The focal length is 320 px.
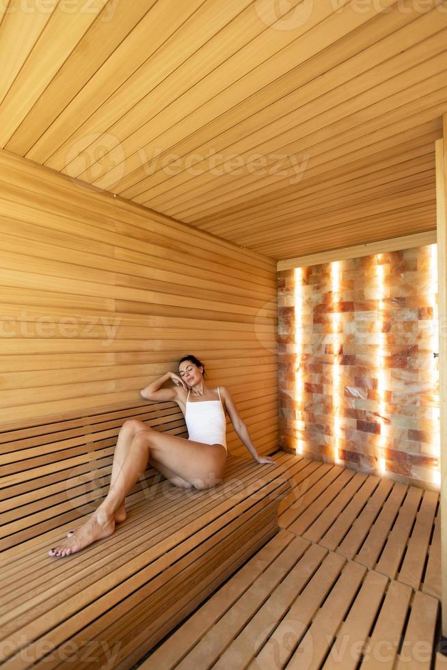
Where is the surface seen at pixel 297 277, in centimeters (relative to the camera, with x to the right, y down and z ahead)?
(88, -67, 383)

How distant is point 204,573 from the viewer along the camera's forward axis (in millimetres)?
1669

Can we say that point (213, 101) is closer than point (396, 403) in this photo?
Yes

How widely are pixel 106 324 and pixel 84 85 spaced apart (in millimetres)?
1319

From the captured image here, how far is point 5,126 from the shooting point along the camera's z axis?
1546 millimetres

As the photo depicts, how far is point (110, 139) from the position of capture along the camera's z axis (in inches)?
63.9

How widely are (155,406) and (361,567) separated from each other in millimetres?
1637

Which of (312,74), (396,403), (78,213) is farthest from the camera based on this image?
(396,403)

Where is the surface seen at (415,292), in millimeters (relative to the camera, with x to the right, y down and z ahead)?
(1797, -393, 3023)

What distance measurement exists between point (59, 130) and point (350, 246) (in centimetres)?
281

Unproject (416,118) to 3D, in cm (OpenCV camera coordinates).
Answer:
(88, -99, 148)

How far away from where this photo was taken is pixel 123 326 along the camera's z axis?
229 centimetres

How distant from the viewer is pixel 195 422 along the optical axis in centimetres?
240

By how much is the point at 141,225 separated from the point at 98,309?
74 cm

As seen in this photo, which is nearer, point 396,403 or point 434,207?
point 434,207

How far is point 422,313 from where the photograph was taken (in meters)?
2.98

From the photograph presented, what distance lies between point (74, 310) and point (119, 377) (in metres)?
0.54

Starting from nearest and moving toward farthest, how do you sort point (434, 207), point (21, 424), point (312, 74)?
point (312, 74), point (21, 424), point (434, 207)

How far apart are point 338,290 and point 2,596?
11.2ft

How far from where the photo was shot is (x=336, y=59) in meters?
1.17

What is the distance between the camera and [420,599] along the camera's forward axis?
1.67 metres

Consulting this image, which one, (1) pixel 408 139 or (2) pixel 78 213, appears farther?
(2) pixel 78 213

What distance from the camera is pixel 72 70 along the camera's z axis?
47.7 inches
